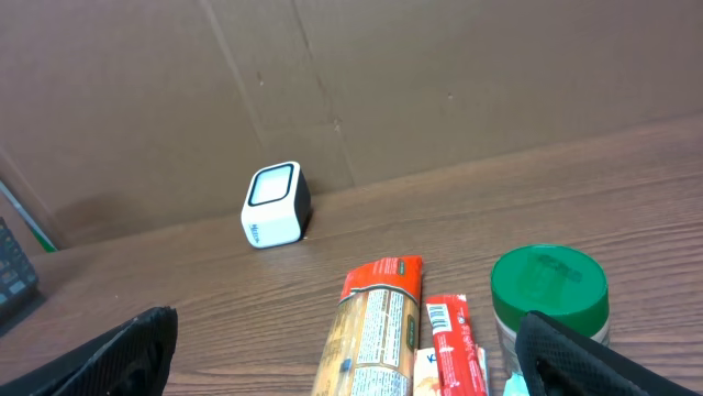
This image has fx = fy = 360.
Query: Is it the case that point (288, 84) lies farther from the camera than point (319, 261)? True or false?
Result: True
Query: Give me the range from the camera to point (417, 154). Use mm.
Result: 620 millimeters
Query: For this image, determine the depth of point (130, 32). Use mm.
Result: 614 millimeters
